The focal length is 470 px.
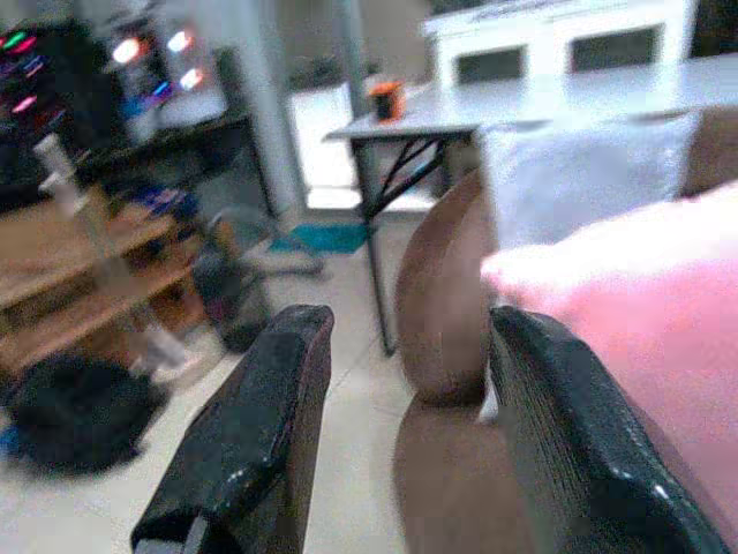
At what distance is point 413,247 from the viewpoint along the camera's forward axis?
737 millimetres

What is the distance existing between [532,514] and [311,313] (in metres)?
0.05

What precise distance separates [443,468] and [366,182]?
0.73 m

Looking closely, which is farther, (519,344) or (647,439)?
(519,344)

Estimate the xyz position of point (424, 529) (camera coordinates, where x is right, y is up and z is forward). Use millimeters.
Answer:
(63, -313, 585)

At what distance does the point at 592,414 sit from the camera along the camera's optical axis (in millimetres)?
62

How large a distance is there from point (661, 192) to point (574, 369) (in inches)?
25.29

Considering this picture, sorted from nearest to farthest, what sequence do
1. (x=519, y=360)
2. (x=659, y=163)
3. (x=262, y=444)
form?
(x=262, y=444), (x=519, y=360), (x=659, y=163)

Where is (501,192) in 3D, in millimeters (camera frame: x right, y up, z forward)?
(171, 117, 633)

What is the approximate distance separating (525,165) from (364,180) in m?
0.60

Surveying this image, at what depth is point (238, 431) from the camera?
61mm

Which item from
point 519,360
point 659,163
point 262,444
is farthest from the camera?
point 659,163

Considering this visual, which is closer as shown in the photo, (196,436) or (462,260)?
(196,436)

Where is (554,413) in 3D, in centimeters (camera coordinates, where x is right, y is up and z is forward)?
(2.5, -1.9, 6.7)

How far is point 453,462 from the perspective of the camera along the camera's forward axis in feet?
2.11

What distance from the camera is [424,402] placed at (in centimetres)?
73.0

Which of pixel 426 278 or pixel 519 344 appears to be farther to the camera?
pixel 426 278

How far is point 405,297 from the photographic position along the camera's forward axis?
70.3cm

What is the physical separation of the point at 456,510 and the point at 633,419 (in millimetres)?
590

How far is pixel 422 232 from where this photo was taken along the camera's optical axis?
0.75 m

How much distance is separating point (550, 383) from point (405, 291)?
637mm

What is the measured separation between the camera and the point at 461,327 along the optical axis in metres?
0.68

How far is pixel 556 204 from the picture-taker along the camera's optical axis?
0.60m
